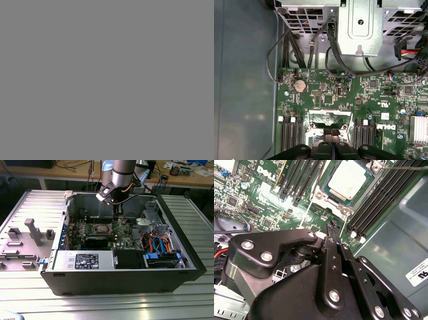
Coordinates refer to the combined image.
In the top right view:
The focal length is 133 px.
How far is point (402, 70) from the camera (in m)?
0.23
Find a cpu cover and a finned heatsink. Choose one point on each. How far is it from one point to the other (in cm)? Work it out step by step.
Cpu cover: at (329, 112), depth ≈ 22.3 cm
Finned heatsink: at (418, 128), depth ≈ 20.8 cm
Gap across the image ≈ 14.2 cm
Depth gap = 22.3 - 20.8 = 1.5 cm
Total distance = sqrt(gap across the image^2 + depth gap^2) = sqrt(14.2^2 + 1.5^2) = 14.3 cm
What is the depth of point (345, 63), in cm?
23.6
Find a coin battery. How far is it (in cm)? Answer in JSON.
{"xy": [299, 85], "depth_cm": 22.0}
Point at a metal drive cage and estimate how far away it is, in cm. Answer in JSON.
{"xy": [359, 27], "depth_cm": 14.1}
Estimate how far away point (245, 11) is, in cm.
13.9
